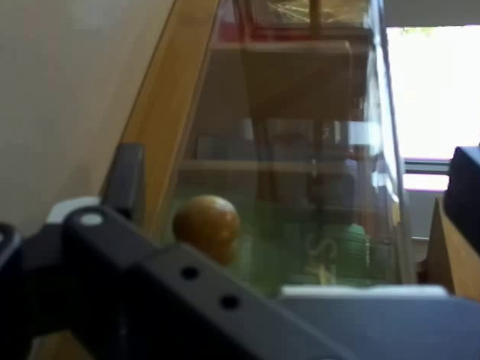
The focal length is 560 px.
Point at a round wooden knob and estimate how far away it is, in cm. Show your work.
Position in the image: (204, 220)
Edges: (179, 208), (237, 239)
Apparent size = √((237 − 179)² + (239 − 208)²) = 66 px
True size ≈ 1.9 cm
Depth = focal length × true size / apparent size = 560 × 1.9 / 66 = 16.1 cm
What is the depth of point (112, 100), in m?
0.187
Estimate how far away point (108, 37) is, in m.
0.184
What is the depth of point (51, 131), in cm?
14.5
